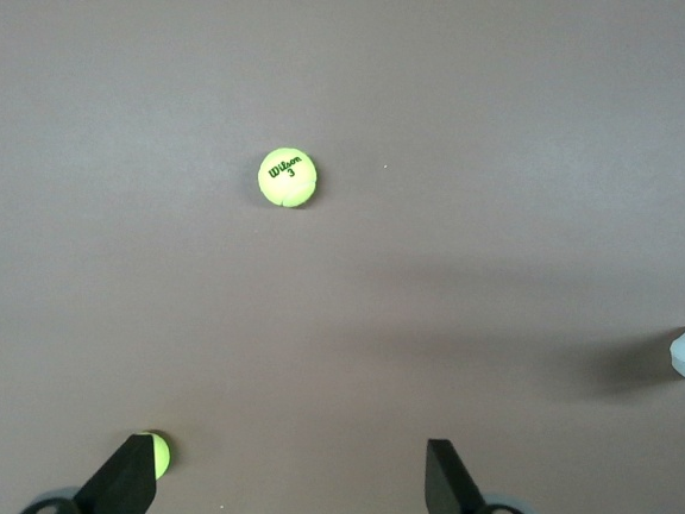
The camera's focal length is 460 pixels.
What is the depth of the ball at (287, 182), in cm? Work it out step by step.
Actual span ≈ 6.7 cm
Opposite edges: (287, 148), (287, 206)
Span in pixels = 206 - 148 = 58 px
Depth = focal length * actual span / span in pixels = 460 * 6.7 / 58 = 53.1 cm
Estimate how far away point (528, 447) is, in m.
0.651
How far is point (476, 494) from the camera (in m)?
0.118
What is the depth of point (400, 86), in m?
0.564
